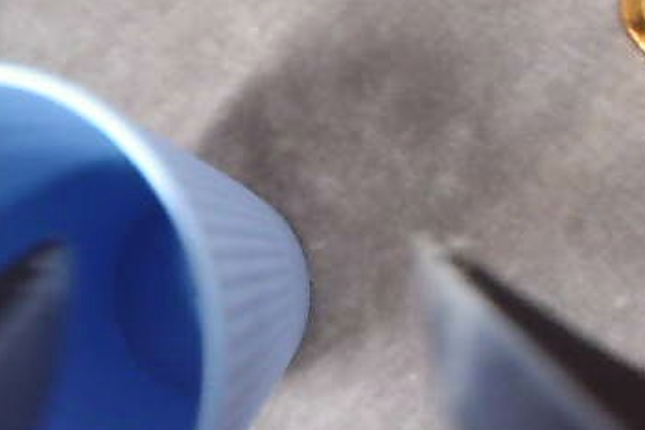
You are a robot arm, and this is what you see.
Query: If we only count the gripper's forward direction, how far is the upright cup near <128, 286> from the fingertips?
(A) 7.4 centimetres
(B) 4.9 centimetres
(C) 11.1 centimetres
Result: A
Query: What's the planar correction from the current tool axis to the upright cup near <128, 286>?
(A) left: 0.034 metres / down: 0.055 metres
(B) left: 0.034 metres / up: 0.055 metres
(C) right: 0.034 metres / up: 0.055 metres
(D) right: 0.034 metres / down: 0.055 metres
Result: A
